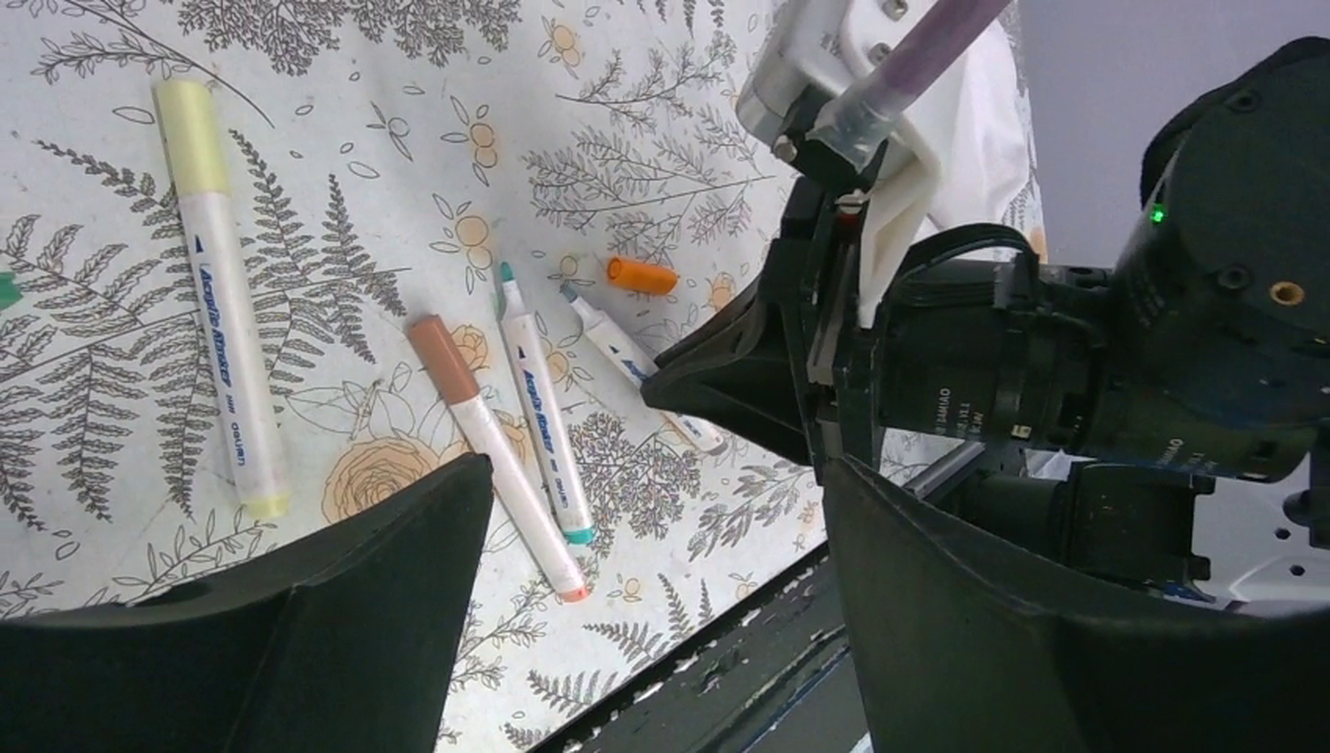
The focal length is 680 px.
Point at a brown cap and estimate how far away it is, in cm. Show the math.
Position in the image: (427, 333)
Opposite edges: (420, 321), (465, 400)
Apparent span = √((465 − 420)² + (400 − 321)²) = 91 px
Physical span ≈ 3.1 cm
Distance from the camera = focal length × physical span / apparent span = 680 × 3.1 / 91 = 23.2 cm
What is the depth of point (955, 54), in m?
0.126
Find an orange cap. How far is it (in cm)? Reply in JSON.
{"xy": [634, 275], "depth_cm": 28.8}
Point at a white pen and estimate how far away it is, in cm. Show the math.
Position in the image: (187, 118)
Opposite edges: (179, 80), (268, 517)
Apparent span = √((268 − 179)² + (517 − 80)²) = 446 px
Physical span ≈ 12.4 cm
Distance from the camera = focal length × physical span / apparent span = 680 × 12.4 / 446 = 18.9 cm
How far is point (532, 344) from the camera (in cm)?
25.2
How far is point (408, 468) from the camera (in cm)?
22.9
